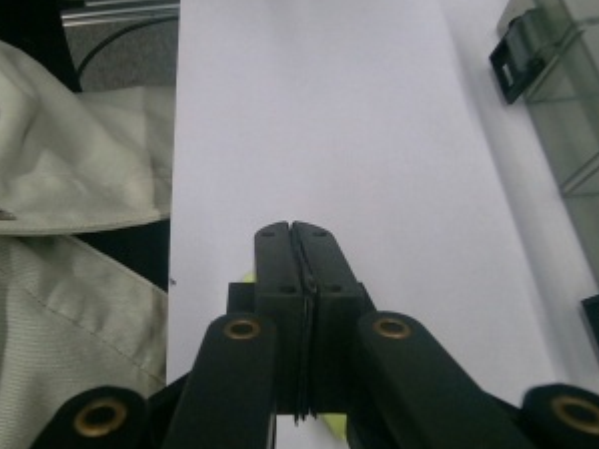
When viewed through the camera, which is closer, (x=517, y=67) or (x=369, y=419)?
(x=369, y=419)

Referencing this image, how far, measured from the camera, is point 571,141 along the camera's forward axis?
7.08 inches

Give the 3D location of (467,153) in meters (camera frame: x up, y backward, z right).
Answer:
(0.031, -0.199, 0.072)

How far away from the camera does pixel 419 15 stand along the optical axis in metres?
0.232

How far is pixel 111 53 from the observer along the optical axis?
1107 mm

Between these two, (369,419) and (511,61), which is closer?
(369,419)

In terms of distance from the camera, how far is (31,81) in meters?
0.261

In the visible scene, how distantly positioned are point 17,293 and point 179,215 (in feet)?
0.231

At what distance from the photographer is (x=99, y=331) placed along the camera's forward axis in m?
0.175

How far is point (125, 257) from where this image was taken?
210mm

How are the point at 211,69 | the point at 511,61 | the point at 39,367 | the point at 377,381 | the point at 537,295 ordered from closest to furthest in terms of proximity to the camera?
the point at 377,381 → the point at 39,367 → the point at 537,295 → the point at 511,61 → the point at 211,69

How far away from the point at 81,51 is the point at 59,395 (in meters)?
1.202

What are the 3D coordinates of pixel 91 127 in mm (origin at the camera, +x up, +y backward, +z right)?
(59, -253, -127)

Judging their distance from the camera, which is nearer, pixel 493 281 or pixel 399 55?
pixel 493 281

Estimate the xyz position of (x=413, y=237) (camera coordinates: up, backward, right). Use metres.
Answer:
(-0.005, -0.182, 0.045)

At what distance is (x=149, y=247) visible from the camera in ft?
0.717

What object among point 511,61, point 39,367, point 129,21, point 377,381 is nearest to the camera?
point 377,381

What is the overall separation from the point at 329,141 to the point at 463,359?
105mm

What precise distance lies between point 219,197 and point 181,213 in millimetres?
18

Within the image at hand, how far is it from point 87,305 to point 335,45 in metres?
0.172

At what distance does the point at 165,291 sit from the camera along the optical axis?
21.3cm

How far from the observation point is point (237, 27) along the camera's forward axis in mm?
229

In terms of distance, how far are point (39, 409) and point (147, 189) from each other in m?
0.124
